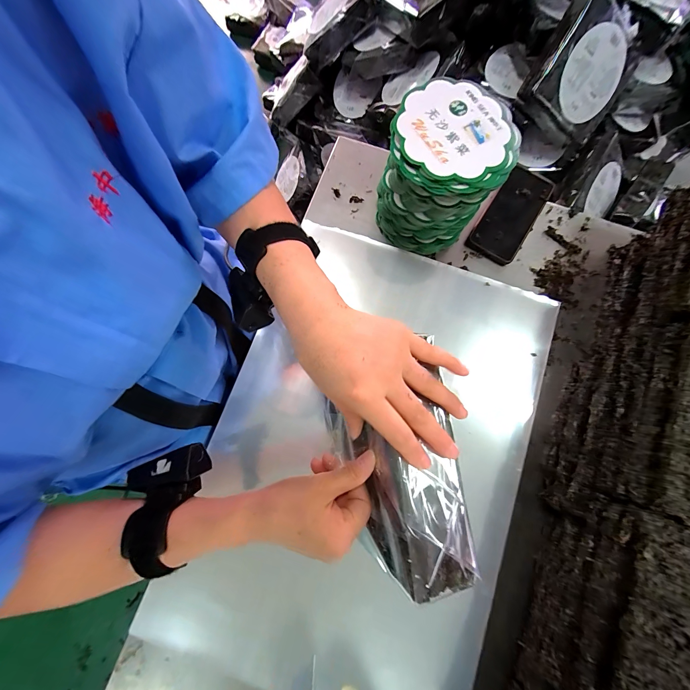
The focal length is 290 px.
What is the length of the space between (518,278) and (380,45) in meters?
0.702

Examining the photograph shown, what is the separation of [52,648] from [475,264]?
1518 mm

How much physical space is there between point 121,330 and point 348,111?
956 mm

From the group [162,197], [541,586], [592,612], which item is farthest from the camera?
[541,586]

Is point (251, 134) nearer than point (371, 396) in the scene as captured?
No

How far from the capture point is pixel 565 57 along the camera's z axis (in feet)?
1.855

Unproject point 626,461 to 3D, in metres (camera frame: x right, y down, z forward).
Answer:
(0.309, 0.127, 0.322)

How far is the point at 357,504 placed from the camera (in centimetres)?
25.2

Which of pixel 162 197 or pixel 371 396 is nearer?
pixel 371 396

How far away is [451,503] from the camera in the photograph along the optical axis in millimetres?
235

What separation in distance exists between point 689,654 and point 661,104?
102.7 cm

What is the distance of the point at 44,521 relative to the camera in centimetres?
24.6

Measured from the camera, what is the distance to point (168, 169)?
215 mm

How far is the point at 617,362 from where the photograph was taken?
0.370 meters

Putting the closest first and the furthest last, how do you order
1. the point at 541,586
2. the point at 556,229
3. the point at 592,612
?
the point at 592,612, the point at 541,586, the point at 556,229

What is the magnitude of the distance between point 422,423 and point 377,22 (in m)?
0.979

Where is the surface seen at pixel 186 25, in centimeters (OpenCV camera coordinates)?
(-10.4, -21.0, 19.3)

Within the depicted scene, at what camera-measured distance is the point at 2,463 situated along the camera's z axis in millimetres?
191

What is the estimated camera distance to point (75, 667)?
0.846 m

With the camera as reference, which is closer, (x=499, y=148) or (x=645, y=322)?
(x=499, y=148)

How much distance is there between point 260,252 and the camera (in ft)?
0.821

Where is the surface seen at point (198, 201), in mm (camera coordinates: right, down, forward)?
(-131, -129, 264)

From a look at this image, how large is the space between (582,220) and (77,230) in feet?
2.093
